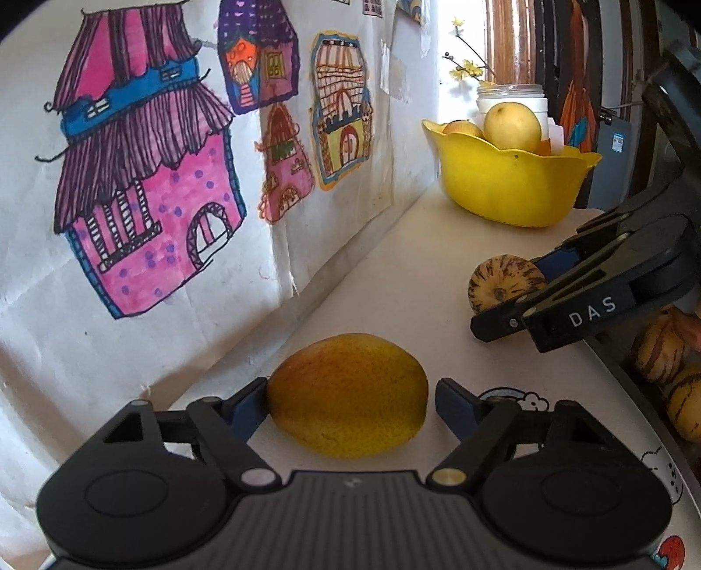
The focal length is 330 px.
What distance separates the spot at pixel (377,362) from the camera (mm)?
117mm, roughly.
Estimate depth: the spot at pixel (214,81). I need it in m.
Looks like 0.095m.
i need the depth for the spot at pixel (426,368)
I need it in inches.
The depth is 7.0in.
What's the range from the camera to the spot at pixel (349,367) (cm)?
Roughly 11.5cm.
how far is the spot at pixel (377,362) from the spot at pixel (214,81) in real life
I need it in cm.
roughly 12.6cm
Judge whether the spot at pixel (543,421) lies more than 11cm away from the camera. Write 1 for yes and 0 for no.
0
